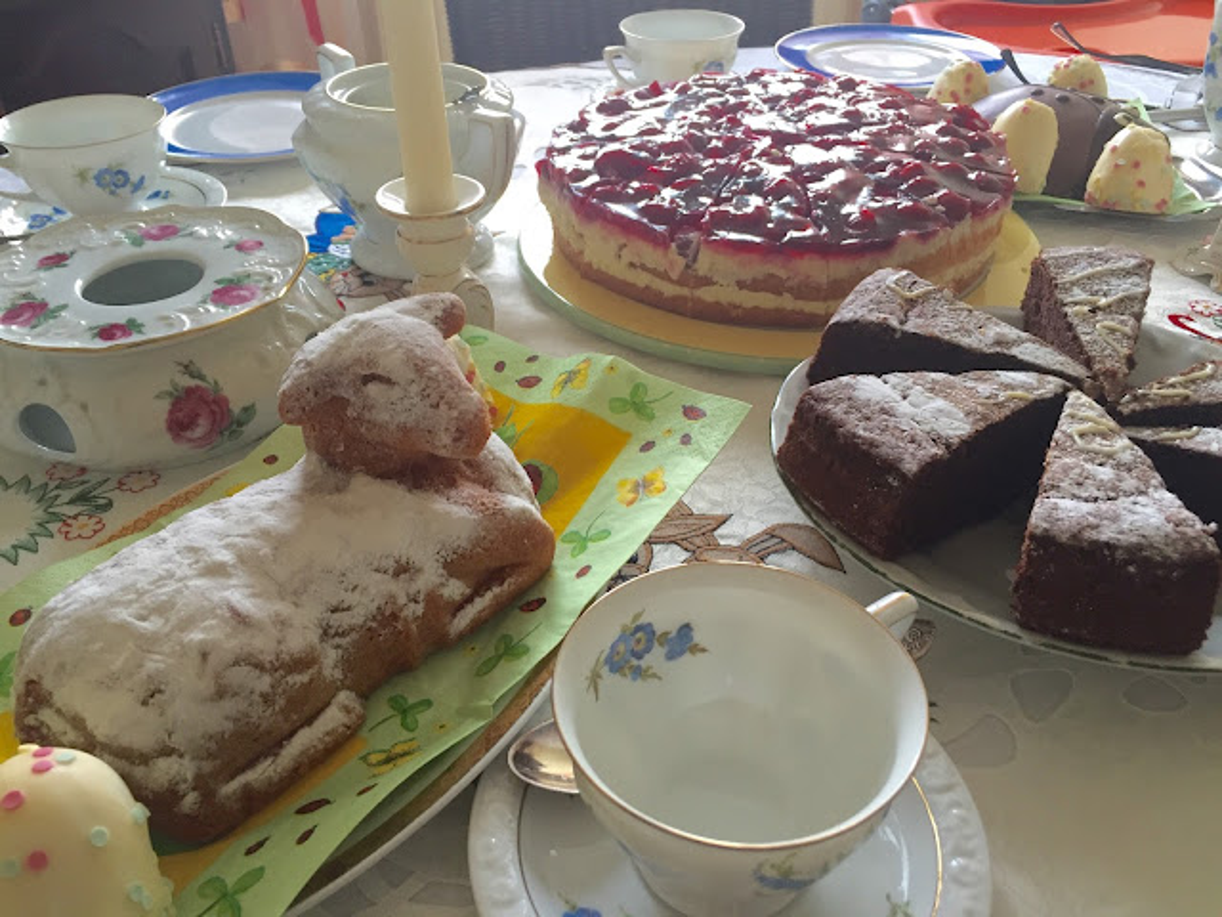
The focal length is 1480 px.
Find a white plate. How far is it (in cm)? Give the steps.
Position in the image: (884, 52)
Endpoints: (776, 48), (999, 56)
Size in the image = sqrt((999 - 776)**2 + (56 - 48)**2) = 223 px
True size ~ 17.7 cm
Depth = focal length * true size / size in the image = 1480 * 17.7 / 223 = 117.5 cm
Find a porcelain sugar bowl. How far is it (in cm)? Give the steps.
Position in the image: (373, 148)
Endpoints: (293, 146), (516, 148)
Size in the image = sqrt((516 - 293)**2 + (148 - 146)**2) = 223 px
True size ~ 12.3 cm
Depth = focal length * true size / size in the image = 1480 * 12.3 / 223 = 81.6 cm
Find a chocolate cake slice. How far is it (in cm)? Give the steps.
Position in the image: (919, 451)
Endpoints: (785, 474), (1053, 425)
Size in the image = sqrt((1053 - 785)**2 + (474 - 425)**2) = 272 px
True size ~ 12.2 cm
Depth = focal length * true size / size in the image = 1480 * 12.2 / 272 = 66.4 cm
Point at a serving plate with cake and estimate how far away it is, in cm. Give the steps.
Position in the image: (762, 207)
Endpoints: (526, 230), (1011, 184)
Size in the image = sqrt((1011 - 526)**2 + (230 - 184)**2) = 487 px
True size ~ 28.0 cm
Depth = focal length * true size / size in the image = 1480 * 28.0 / 487 = 85.1 cm
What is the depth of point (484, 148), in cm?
81.5
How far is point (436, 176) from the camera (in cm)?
71.6
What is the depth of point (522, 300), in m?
0.858
